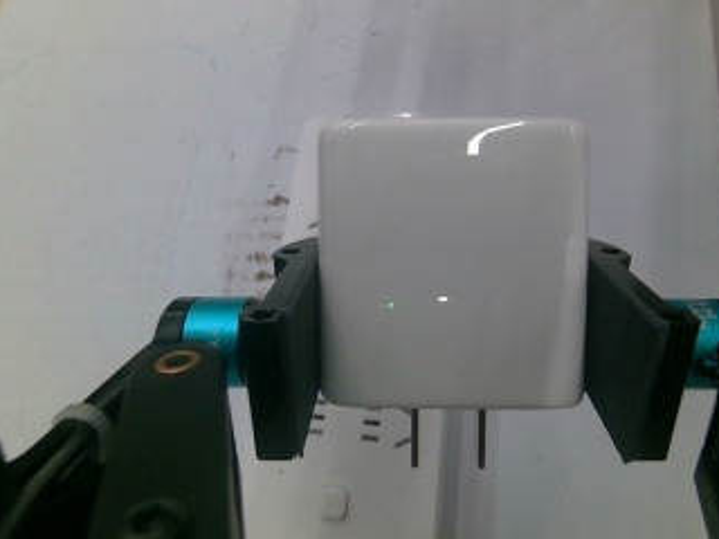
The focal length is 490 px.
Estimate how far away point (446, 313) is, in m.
0.09
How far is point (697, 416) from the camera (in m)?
0.21
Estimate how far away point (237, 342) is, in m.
0.08
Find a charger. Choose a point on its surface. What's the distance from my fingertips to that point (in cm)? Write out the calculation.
Where the fingertips would meet: pixel (446, 297), depth ~ 11.2 cm
Charger: pixel (448, 263), depth ~ 8.7 cm
Forward = object depth - fingertip depth = 8.7 - 11.2 = -2.5 cm
Right of the fingertips ~ -0.2 cm
Down from the fingertips ~ -0.7 cm
Total distance = sqrt(forward**2 + right**2 + down**2) = sqrt((-2.5)**2 + (-0.2)**2 + (-0.7)**2) = 2.6 cm
